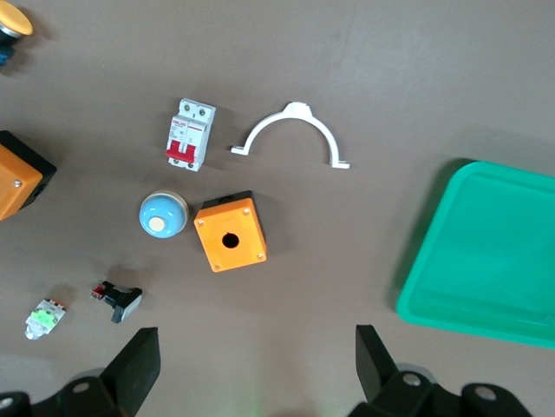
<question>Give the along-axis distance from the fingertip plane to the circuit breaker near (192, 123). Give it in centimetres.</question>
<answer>Approx. 21.9 cm.</answer>
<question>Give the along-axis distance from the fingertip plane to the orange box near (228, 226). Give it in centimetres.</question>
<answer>Approx. 25.2 cm.</answer>
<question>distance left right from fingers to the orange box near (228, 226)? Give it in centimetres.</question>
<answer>4.9 cm to the left, approximately.</answer>
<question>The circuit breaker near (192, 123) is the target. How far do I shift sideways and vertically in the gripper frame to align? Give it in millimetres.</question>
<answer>You'd move 83 mm to the left and 129 mm up.</answer>
